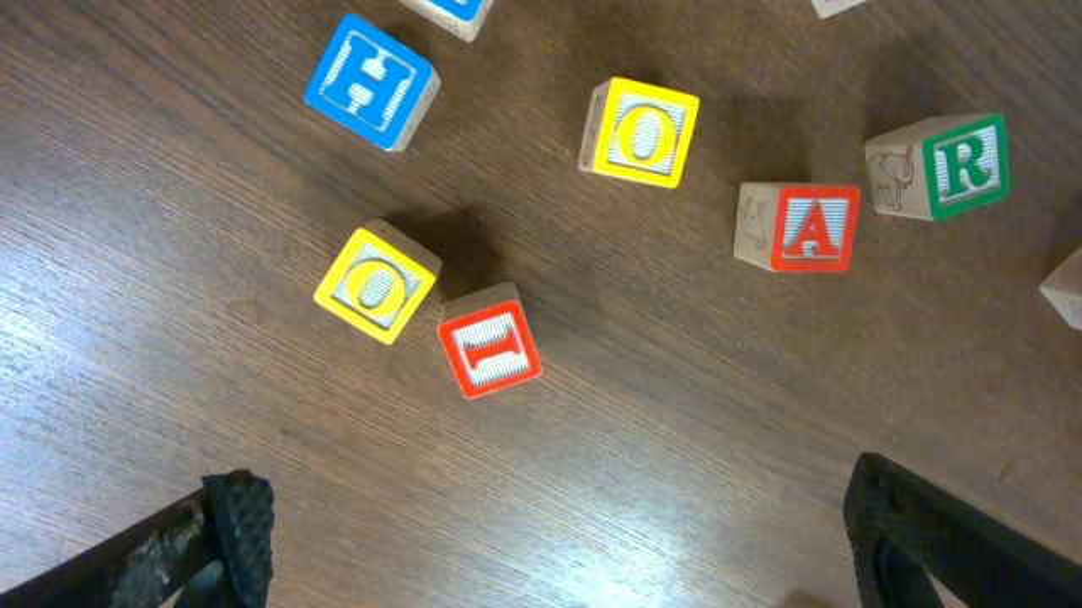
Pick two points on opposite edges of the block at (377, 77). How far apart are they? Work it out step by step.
Actual span ≈ 3.0 cm
Edges: (347, 128), (398, 43)
Span in the image = √((398 − 347)² + (128 − 43)²) = 99 px
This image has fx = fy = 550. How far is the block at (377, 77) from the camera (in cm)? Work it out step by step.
Distance from the camera = focal length × actual span ÷ span in the image = 550 × 3.0 ÷ 99 = 16.7 cm
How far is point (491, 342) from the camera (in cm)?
19.1
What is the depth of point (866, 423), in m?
0.249
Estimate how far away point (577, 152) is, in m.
0.207
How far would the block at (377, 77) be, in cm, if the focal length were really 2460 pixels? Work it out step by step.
Distance from the camera = focal length × actual span ÷ span in the image = 2460 × 3.0 ÷ 99 = 74.5 cm
